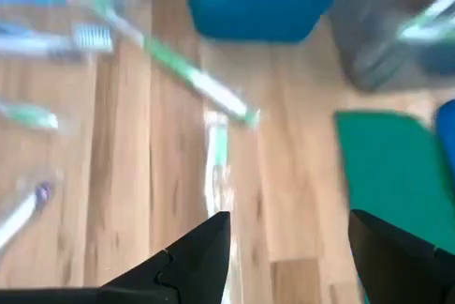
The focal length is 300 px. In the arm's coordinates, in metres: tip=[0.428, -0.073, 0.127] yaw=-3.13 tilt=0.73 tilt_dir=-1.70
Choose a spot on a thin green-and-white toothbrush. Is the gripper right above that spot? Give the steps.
Thin green-and-white toothbrush: pixel (32, 116)
Going straight down, the gripper lands at: (259, 253)
Error right in the picture: about -0.179 m
Error up in the picture: about 0.098 m
Picture right, in the arm's axes = (cos(yaw), sin(yaw)) = (cos(-3.13), sin(-3.13)) = (-1.000, -0.012)
Picture up, in the arm's axes = (-sin(yaw), cos(yaw)) = (0.012, -1.000)
Move = error right * picture right + error up * picture up = -0.179 * (-1.000, -0.012) + 0.098 * (0.012, -1.000) = (0.180, -0.096) m
Goal = tip + move = (0.428, -0.073) + (0.180, -0.096) = (0.608, -0.169) m
Length of the move = sqrt(0.180^2 + (-0.096)^2) = 0.204 m
Lined up (within 0.02 m)? 0.204 >= 0.02, so no
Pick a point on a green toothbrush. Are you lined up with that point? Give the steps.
Green toothbrush: pixel (163, 54)
Going straight down, the gripper lands at: (259, 253)
Error right in the picture: about -0.088 m
Error up in the picture: about 0.166 m
Picture right, in the arm's axes = (cos(yaw), sin(yaw)) = (cos(-3.13), sin(-3.13)) = (-1.000, -0.012)
Picture up, in the arm's axes = (-sin(yaw), cos(yaw)) = (0.012, -1.000)
Move = error right * picture right + error up * picture up = -0.088 * (-1.000, -0.012) + 0.166 * (0.012, -1.000) = (0.090, -0.165) m
Goal = tip + move = (0.428, -0.073) + (0.090, -0.165) = (0.518, -0.238) m
Length of the move = sqrt(0.090^2 + (-0.165)^2) = 0.188 m
Lined up (within 0.02 m)? 0.188 >= 0.02, so no
